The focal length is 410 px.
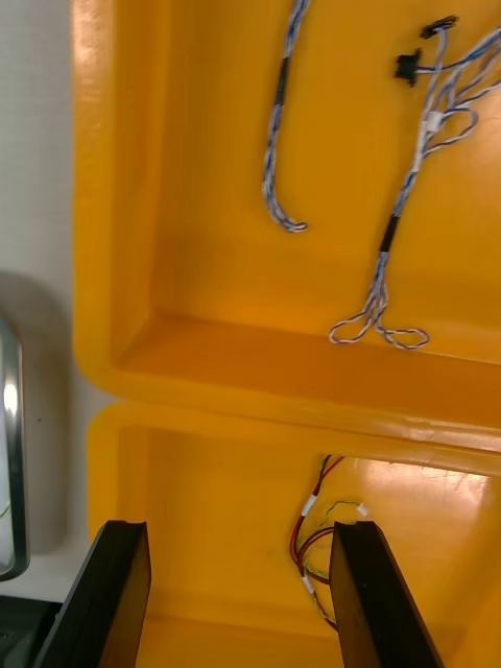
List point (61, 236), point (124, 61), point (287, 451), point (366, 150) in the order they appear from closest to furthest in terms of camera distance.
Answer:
point (124, 61) → point (366, 150) → point (61, 236) → point (287, 451)

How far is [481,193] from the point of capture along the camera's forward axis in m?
0.21

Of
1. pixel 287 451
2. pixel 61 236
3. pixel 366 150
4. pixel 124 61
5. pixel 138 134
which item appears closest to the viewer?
pixel 124 61

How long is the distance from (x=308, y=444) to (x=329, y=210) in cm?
12.2

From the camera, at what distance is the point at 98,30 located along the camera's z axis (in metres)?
0.14

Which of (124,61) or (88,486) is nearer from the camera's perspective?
(124,61)

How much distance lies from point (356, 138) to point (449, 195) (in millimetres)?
58

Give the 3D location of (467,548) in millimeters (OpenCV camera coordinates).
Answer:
(178, 170, 322)

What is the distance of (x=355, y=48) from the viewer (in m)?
0.19

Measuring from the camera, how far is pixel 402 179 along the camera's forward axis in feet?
0.69

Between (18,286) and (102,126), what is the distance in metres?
0.14

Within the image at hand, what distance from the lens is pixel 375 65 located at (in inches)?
7.47

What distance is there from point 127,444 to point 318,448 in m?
0.11

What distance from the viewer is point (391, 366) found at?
0.775 ft

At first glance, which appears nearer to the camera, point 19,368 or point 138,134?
point 138,134

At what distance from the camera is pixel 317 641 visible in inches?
14.83

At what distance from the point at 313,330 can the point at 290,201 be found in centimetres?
7.6

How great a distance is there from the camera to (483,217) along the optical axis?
0.711ft

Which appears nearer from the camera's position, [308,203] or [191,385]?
[191,385]

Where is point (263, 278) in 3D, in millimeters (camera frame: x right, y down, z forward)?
(13, -32, 236)

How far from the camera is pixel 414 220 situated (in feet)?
0.72

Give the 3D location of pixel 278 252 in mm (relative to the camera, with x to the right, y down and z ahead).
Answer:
(20, -45, 229)

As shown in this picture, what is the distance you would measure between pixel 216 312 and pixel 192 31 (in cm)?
14.0
